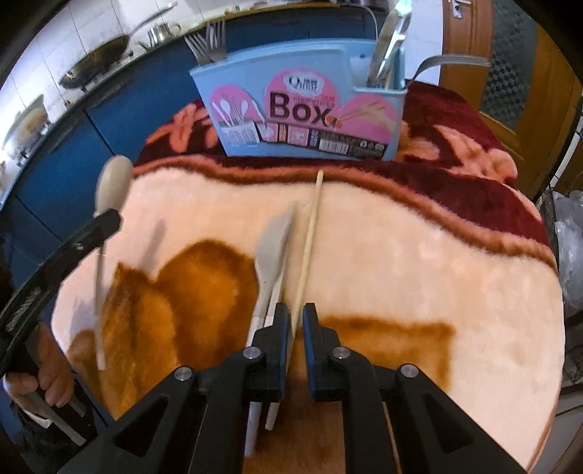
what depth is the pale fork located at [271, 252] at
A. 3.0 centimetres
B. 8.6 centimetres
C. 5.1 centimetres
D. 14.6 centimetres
D
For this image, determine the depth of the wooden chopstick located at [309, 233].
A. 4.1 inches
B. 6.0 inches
B
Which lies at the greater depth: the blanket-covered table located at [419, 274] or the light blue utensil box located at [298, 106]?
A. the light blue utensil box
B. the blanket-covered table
A
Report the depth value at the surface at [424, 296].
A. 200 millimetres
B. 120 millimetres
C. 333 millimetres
B
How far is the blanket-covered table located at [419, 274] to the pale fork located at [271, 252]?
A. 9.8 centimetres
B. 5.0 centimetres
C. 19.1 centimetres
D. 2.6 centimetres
A
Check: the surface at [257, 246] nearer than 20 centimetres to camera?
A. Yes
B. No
A
